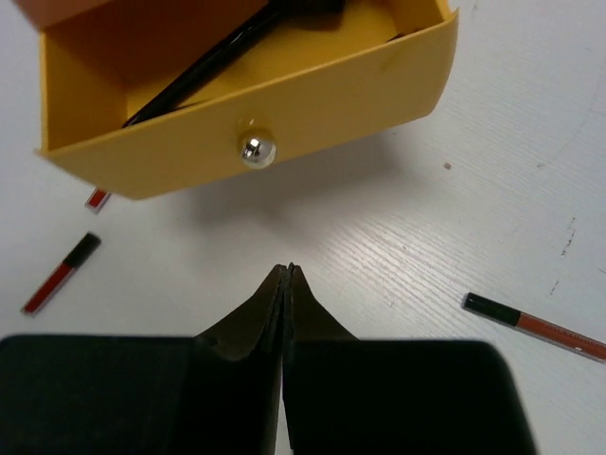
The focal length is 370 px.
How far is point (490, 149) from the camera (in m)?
0.318
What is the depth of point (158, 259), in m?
0.361
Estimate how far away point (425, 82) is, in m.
0.200
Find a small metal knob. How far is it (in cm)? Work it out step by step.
Position in the image: (258, 152)
Endpoints: (240, 151), (276, 151)
Size in the image = 276 - 240 = 36 px
True size: about 2.0 cm
Distance = focal length * true size / size in the image = 370 * 2.0 / 36 = 20.6 cm
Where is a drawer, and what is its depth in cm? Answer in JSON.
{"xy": [323, 84], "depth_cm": 18.3}
